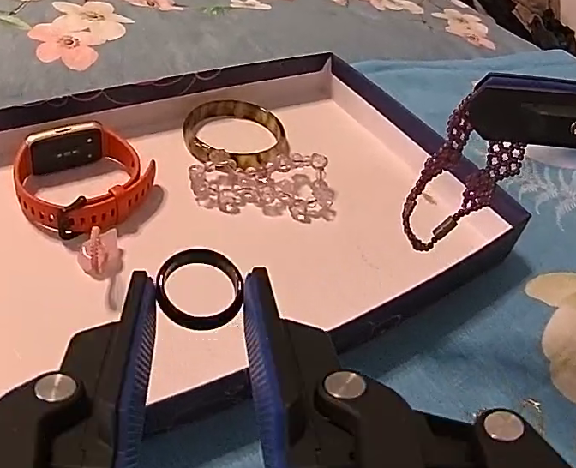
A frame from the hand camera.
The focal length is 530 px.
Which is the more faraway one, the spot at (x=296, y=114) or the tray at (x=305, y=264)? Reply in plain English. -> The spot at (x=296, y=114) lies farther out.
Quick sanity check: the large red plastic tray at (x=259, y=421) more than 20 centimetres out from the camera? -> I can't answer that: there isn't a large red plastic tray in the photo.
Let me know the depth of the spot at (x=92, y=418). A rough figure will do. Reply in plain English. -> Estimated at 8 centimetres.
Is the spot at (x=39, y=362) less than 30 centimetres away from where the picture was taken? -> yes
